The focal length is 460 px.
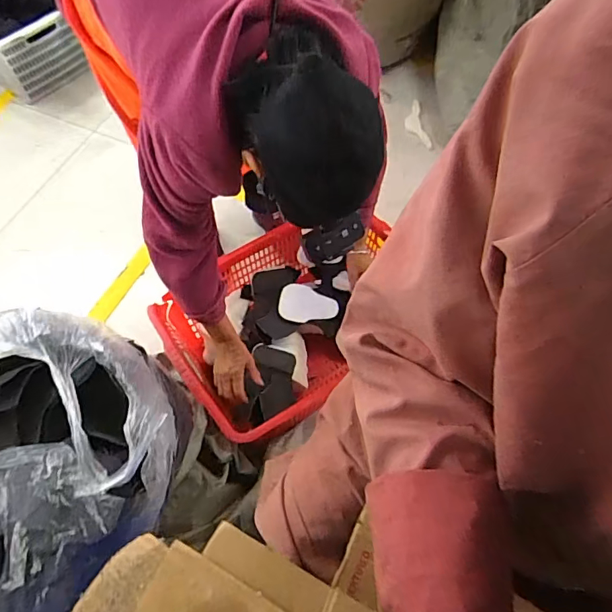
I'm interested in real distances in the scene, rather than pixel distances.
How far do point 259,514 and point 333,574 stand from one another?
0.108 m

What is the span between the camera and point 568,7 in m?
0.196

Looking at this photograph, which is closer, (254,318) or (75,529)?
(75,529)

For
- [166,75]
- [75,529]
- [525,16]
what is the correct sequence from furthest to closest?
[525,16] → [166,75] → [75,529]

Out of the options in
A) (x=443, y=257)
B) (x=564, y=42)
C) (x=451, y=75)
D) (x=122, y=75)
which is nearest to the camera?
(x=564, y=42)

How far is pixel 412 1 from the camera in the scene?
4.534 ft

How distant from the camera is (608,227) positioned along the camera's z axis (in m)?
0.191

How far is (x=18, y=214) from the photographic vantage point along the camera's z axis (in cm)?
147.6

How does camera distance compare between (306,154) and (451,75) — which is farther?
(451,75)

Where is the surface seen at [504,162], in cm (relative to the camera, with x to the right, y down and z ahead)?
(9.1, -6.6, 21.2)

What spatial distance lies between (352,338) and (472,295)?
0.126 m

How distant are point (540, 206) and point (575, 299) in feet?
0.160

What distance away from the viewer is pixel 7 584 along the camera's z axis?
1.572ft

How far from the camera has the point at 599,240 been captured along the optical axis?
195mm

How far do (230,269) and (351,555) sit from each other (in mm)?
741

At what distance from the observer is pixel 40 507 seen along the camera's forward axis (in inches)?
20.39

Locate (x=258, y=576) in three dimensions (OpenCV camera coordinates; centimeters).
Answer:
(-4.3, 24.6, 41.9)

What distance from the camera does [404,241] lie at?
310mm

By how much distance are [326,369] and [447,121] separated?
958 mm

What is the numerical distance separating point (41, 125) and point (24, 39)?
0.253 m

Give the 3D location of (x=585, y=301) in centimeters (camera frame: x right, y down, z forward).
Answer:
(12.9, -0.2, 21.3)

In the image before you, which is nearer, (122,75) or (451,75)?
(122,75)

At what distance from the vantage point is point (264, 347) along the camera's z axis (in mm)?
1067
